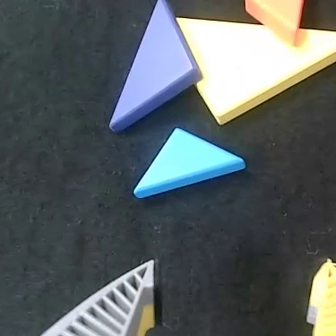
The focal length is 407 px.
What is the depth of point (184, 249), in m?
0.168
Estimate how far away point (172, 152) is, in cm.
17.4
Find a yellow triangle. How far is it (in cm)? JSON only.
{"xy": [260, 62], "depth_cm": 17.7}
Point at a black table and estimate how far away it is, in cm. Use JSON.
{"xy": [8, 179], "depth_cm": 20.3}
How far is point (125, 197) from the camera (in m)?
0.182
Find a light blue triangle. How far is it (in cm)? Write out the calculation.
Position in the image: (186, 164)
Endpoints: (175, 128), (191, 184)
Size in pixels = √((191 − 175)² + (184 − 128)²) = 58 px
Physical size ≈ 2.6 cm
Depth = focal length × physical size ÷ size in pixels = 407 × 2.6 ÷ 58 = 18.2 cm
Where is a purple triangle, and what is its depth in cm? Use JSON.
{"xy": [157, 67], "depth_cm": 18.3}
